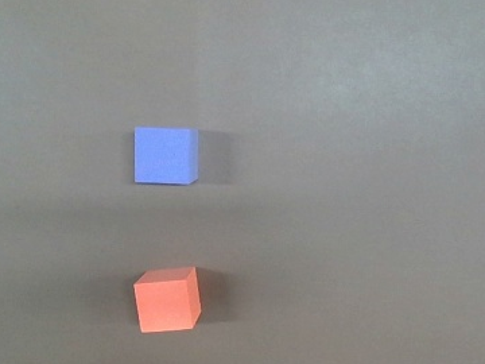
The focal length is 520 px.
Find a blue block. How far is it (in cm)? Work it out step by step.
Position in the image: (167, 151)
Opposite edges: (135, 155), (197, 155)
Size in pixels = 197 - 135 = 62 px
Physical size ≈ 6.8 cm
Distance = focal length * physical size / size in pixels = 520 * 6.8 / 62 = 57.0 cm
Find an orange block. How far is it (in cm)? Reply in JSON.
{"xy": [167, 293], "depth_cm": 60.1}
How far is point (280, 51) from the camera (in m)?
0.601
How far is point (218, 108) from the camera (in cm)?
61.7
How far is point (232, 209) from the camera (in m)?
0.642
